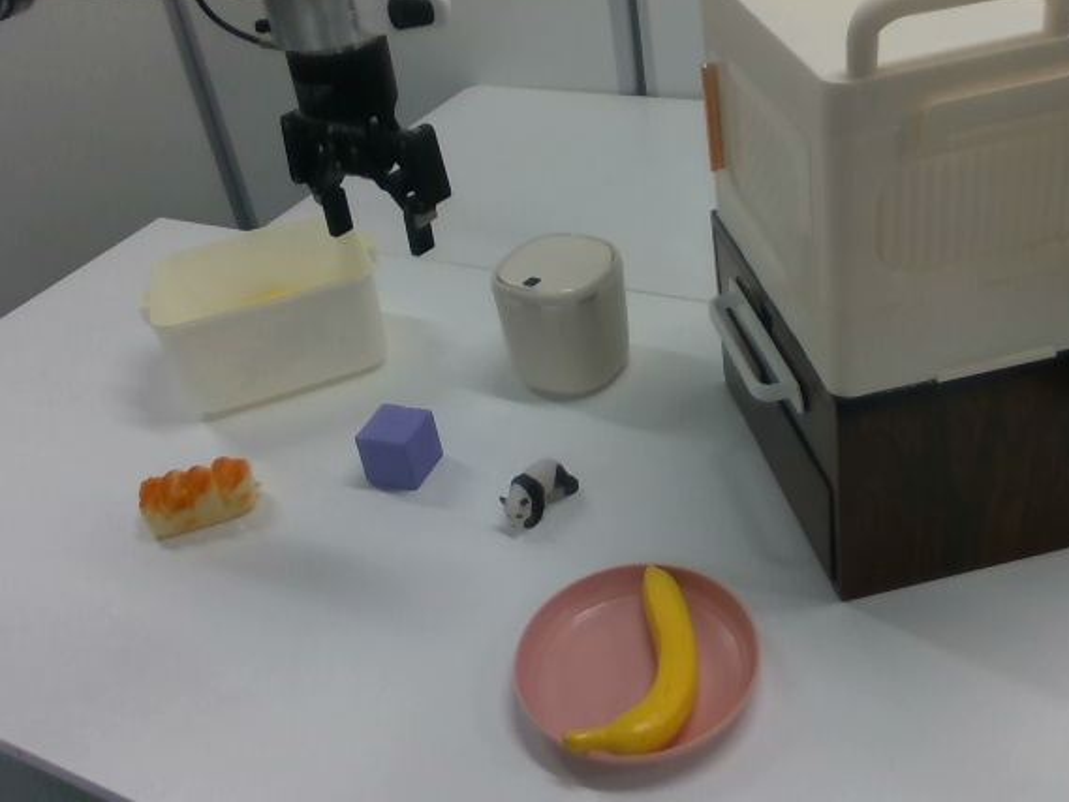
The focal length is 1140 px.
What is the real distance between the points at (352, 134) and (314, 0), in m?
0.11
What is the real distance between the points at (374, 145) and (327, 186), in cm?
8.8
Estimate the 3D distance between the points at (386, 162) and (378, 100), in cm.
4.9
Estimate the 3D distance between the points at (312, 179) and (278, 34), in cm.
14.5
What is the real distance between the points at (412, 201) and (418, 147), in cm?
4.6
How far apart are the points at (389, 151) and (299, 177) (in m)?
0.11
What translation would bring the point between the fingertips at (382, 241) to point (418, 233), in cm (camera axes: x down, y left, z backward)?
-0.2, -3.6, 4.0
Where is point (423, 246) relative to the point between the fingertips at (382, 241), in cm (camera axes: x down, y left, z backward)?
0.8, -3.9, 3.7
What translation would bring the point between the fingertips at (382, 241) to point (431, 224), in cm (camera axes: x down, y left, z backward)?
-0.9, -4.6, 3.9
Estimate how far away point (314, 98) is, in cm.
83.4
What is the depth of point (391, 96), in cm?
85.5
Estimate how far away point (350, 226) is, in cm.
95.6
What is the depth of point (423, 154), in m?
0.85
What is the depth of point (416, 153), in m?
0.84
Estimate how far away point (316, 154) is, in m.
0.94
